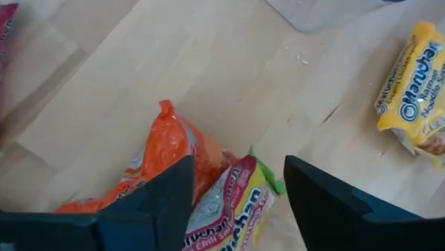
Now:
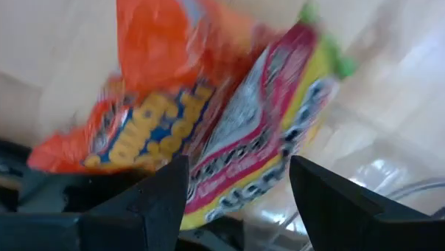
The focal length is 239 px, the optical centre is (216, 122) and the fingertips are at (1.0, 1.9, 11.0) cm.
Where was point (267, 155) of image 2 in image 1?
[225, 235]
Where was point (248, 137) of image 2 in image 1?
[213, 223]
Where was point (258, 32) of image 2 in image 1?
[225, 156]
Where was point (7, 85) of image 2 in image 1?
[32, 163]
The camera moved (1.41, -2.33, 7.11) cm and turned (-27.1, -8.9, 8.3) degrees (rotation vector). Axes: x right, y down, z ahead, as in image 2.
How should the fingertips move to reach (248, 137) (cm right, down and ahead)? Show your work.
Match in image 1: (213, 223)
Lens distortion: small
With the camera's turn undone = (213, 223) rotated by (27.1, 8.9, -8.3) degrees = (255, 102)
Disparity in y = 102 − 137 = -35 px
Pixels from centre = 102 − 122 = -20 px
Depth = (focal length × move down − pixels from centre × move ahead) ÷ disparity = (239 × (-2.33) − (-20) × 7.11) ÷ (-35) = (-556.87 − (-142.2)) ÷ (-35) = -414.67 ÷ (-35) = 11.8 cm
Right of the camera = (x − centre x) × depth ÷ focal length = (248 − 216) × 11.8 ÷ 239 = 1.6 cm
Down from the camera = (y − centre y) × depth ÷ focal length = (137 − 122) × 11.8 ÷ 239 = 0.7 cm
Offset = (right, down, depth) − fingertips = (1.6, 0.7, 11.8) − (1.0, 1.9, 11.0) = (0.6, -1.2, 0.8) cm
Is that point where the fingertips would close? maybe
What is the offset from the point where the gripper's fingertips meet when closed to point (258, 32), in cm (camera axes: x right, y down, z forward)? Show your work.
Match in image 1: (225, 156)
Lens distortion: small
With the camera's turn undone = (225, 156) rotated by (27.1, 8.9, -8.3) degrees = (261, 35)
Disparity in x = 261 − 258 = 3 px, too small to triangulate
Depth by eye ≈ 15.6 cm
Right of the camera = (x − centre x) × depth ÷ focal length = (258 − 216) × 15.6 ÷ 239 = 2.7 cm
Down from the camera = (y − centre y) × depth ÷ focal length = (32 − 122) × 15.6 ÷ 239 = -5.9 cm
Offset = (right, down, depth) − fingertips = (2.7, -5.9, 15.6) − (1.0, 1.9, 11.0) = (1.7, -7.8, 4.6) cm
Is that point where the fingertips would close? no
